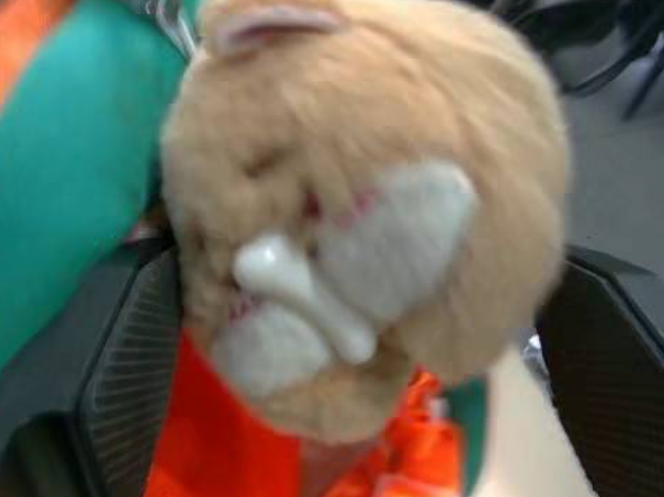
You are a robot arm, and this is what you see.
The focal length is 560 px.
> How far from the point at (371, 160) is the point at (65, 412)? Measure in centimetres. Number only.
4.9
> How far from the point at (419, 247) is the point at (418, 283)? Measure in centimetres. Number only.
0.6
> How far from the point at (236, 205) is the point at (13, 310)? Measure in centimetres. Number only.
3.6
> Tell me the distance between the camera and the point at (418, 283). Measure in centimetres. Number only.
8.0
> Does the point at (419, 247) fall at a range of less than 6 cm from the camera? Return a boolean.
false
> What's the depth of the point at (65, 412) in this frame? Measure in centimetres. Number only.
5.8
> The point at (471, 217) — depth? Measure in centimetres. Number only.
7.6
